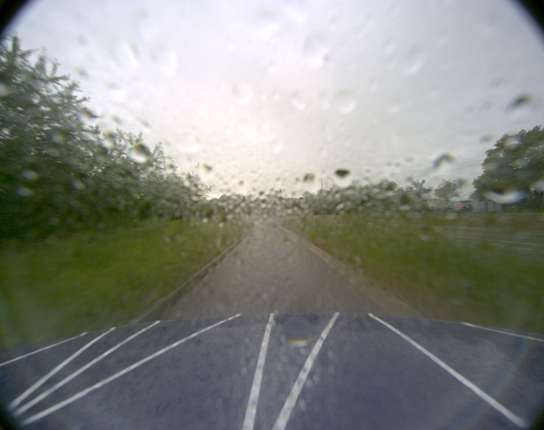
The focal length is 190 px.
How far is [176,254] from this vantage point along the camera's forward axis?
5.72 m

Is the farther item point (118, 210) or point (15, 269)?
point (118, 210)

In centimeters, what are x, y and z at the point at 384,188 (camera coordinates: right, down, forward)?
(2033, -522, 3498)

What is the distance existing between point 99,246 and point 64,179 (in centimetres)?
357

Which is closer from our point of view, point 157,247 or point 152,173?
point 157,247

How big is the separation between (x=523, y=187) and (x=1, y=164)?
40.8 m

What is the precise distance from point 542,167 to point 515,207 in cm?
849

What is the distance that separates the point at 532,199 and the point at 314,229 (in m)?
32.4

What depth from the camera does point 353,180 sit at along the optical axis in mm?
74876

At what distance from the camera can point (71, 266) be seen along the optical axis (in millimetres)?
3804

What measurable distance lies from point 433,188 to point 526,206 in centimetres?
983

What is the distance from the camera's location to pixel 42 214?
7840 millimetres

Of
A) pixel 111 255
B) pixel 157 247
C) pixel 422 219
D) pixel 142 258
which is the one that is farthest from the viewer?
pixel 422 219

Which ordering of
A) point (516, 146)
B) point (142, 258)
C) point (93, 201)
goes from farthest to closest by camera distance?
point (516, 146)
point (93, 201)
point (142, 258)

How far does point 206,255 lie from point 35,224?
7605 millimetres

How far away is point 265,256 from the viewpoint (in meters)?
8.03

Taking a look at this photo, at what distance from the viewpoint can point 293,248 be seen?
371 inches

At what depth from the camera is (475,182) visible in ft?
96.0

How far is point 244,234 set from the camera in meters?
15.5

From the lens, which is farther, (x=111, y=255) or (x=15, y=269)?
(x=111, y=255)

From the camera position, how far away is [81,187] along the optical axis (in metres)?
8.08

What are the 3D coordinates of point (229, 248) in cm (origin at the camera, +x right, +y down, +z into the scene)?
(-213, 154, 932)

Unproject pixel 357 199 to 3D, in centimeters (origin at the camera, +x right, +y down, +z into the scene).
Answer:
(1821, -376, 4105)
